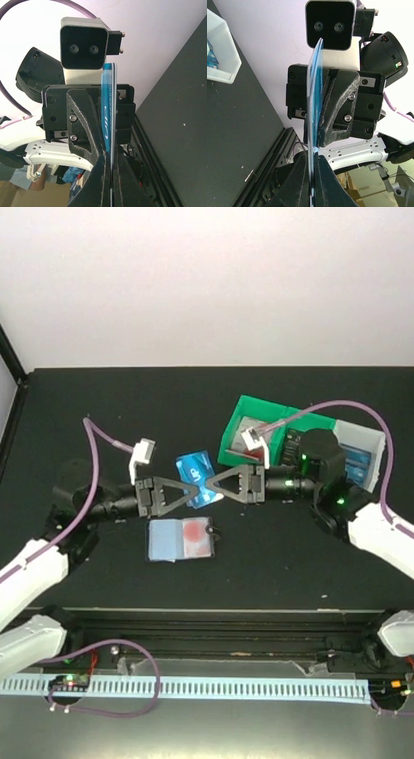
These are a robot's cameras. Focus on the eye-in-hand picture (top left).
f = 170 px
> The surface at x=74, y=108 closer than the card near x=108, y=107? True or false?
False.
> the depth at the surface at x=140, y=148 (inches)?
Approx. 21.3 inches.
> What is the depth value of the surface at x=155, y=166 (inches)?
Approx. 18.0 inches.
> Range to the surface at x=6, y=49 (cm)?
Approx. 59.6 centimetres.
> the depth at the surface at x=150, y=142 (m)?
Approx. 0.526 metres.
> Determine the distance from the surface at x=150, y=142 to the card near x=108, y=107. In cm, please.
Approx. 46.3 centimetres.
